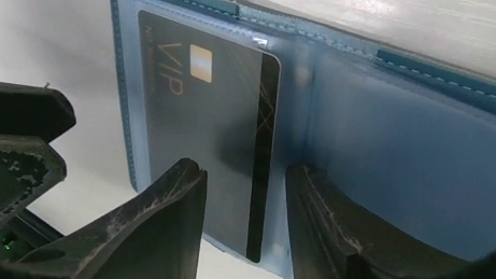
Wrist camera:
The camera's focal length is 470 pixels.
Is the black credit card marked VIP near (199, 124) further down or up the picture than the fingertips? Up
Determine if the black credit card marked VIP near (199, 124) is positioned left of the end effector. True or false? True
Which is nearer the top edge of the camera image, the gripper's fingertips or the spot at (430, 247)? The gripper's fingertips
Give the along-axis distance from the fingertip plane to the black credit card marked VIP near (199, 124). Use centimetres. 1.9 cm
